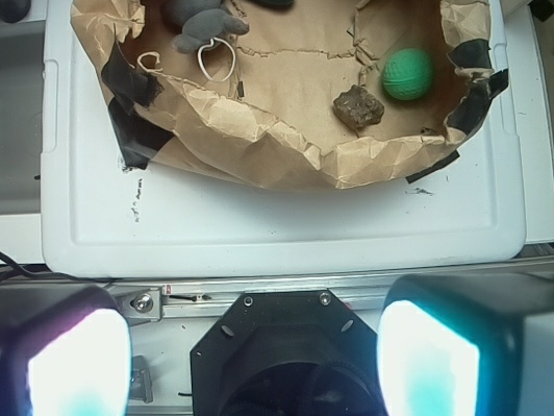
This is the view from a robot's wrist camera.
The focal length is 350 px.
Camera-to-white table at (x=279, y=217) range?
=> approximately 28.8 cm
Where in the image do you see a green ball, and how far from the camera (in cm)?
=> (x=408, y=75), 26.5 cm
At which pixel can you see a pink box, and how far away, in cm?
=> not visible
